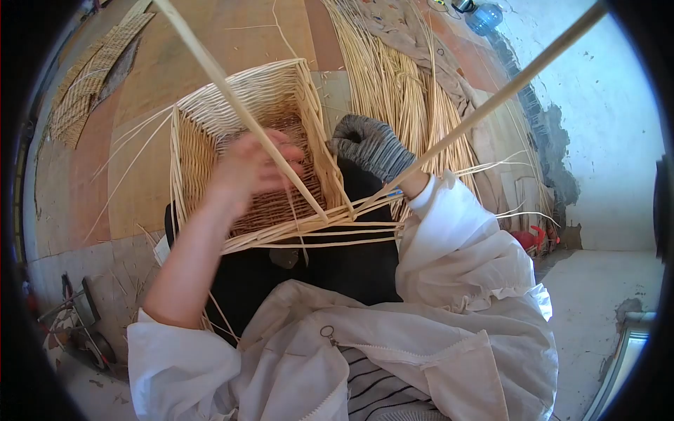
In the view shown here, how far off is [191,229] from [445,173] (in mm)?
316

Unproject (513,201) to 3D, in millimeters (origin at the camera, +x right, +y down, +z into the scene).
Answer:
(1179, -48, 1136)

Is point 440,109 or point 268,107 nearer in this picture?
point 268,107

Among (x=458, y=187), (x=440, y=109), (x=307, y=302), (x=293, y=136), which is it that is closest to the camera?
(x=458, y=187)

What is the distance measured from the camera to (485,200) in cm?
98.2

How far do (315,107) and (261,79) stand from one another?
0.434 ft

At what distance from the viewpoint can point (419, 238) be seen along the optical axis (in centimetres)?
27.5

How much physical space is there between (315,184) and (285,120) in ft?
0.575

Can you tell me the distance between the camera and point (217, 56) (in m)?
0.785

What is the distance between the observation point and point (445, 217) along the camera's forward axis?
25.7 cm

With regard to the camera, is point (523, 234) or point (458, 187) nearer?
point (458, 187)

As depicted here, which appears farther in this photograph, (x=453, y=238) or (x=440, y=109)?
(x=440, y=109)

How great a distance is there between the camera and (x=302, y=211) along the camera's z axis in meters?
0.439

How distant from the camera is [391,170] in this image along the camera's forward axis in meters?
0.262

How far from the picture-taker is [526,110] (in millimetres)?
1327

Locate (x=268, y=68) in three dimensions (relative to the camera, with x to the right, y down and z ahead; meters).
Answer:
(-0.123, -0.234, 0.288)

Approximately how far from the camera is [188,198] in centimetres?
27.0

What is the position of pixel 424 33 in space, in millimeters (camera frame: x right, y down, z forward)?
(529, -1127, 969)

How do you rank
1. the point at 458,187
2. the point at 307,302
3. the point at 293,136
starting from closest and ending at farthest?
the point at 458,187
the point at 307,302
the point at 293,136

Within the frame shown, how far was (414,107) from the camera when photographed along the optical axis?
2.954ft

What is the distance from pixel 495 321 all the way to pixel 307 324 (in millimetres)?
260

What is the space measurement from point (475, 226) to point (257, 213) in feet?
1.317

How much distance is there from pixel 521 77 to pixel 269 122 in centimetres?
233.8
